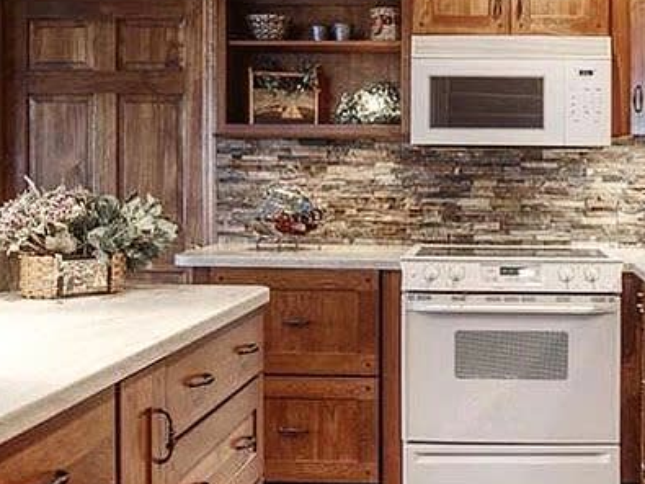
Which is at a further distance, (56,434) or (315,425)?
(315,425)

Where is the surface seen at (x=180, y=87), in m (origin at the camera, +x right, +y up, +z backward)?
(-0.62, 0.69, -4.58)

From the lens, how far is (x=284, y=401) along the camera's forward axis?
385 centimetres

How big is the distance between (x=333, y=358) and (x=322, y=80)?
127 centimetres

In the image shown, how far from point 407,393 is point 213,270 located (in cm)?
85

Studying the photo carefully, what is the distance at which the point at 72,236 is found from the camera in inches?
102

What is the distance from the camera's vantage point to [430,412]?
144 inches

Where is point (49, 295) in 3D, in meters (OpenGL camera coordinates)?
(-0.64, -0.12, -2.60)

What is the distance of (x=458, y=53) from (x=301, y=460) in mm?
1632

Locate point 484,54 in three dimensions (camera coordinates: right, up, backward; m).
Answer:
(0.63, 0.73, -3.83)

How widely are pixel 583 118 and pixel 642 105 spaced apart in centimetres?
24

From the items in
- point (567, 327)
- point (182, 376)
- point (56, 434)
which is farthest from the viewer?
point (567, 327)

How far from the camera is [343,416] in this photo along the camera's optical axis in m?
3.80

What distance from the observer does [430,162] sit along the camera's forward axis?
14.1 ft

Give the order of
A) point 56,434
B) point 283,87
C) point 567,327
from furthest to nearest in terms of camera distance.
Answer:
point 283,87 → point 567,327 → point 56,434

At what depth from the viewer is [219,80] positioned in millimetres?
4250

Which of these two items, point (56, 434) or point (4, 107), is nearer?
point (56, 434)

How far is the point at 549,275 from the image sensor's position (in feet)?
11.5

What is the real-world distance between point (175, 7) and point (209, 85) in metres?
0.39

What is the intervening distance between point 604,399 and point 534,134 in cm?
104

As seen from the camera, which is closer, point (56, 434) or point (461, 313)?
point (56, 434)

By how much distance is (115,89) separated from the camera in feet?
15.3

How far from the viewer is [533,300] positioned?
3.51 meters
